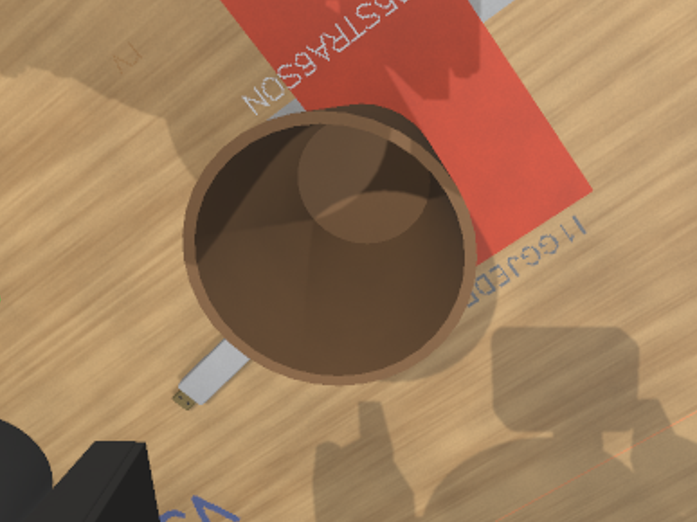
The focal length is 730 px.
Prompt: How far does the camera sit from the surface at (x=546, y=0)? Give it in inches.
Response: It's roughly 8.8 inches from the lens.

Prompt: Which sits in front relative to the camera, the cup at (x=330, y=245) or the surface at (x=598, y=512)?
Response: Should be the cup at (x=330, y=245).

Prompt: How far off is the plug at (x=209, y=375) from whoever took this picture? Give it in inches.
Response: Its depth is about 11.2 inches.

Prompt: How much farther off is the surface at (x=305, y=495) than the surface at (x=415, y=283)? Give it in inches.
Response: 3.5 inches, approximately.

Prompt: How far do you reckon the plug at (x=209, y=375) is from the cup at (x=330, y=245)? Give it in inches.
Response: I get 2.9 inches.

